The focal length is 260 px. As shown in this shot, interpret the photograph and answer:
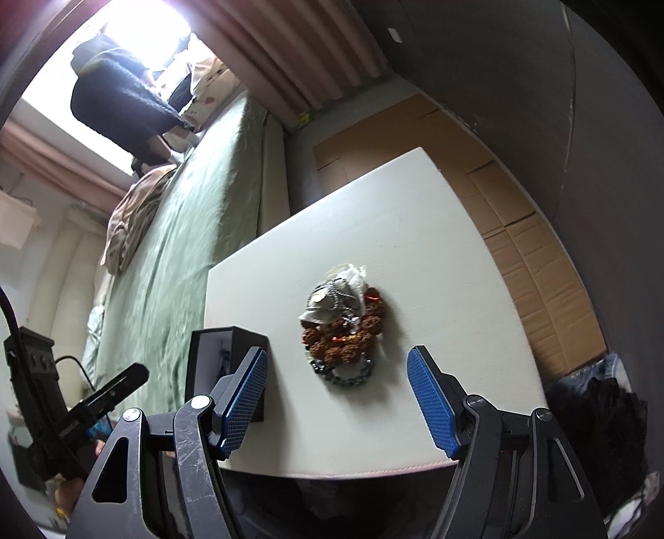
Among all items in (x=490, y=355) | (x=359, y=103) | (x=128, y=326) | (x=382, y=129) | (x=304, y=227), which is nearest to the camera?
(x=490, y=355)

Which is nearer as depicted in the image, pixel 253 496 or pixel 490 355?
pixel 490 355

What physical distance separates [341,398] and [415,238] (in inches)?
7.37

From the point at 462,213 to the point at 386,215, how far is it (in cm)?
9.2

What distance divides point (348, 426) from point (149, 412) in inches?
21.48

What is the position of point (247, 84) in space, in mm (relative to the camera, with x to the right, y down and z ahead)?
(-508, -1157, 1072)

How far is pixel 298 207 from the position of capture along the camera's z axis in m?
1.131

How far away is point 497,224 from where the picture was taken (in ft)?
2.081

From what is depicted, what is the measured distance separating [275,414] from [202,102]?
6.058 feet

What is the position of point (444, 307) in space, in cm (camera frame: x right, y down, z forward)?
(10.1, 2.1, 22.4)

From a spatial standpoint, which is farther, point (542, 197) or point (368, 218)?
point (542, 197)

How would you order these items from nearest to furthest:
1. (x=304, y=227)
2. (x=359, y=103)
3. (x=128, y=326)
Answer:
(x=304, y=227), (x=128, y=326), (x=359, y=103)

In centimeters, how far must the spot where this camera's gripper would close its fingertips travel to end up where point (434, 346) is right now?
12.6

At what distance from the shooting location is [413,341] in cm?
23.0

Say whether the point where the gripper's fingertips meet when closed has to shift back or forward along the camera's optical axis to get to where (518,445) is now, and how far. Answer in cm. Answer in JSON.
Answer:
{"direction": "back", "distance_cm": 7.2}

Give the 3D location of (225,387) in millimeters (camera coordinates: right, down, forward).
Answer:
(-43, 39, 87)

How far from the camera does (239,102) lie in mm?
1061

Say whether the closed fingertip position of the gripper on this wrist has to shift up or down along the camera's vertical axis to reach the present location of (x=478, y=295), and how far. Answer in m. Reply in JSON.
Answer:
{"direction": "up", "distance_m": 0.027}

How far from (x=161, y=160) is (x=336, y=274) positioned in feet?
5.246

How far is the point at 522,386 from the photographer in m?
0.158

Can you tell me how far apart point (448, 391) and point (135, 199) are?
1938 millimetres

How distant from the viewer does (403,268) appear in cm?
26.3

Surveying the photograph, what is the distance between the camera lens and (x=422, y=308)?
0.236m

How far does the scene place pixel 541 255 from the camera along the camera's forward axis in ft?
1.756

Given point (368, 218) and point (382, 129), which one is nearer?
point (368, 218)

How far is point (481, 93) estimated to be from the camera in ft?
1.729

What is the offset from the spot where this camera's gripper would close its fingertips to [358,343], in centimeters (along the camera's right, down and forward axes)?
(2.0, 1.8, 10.6)
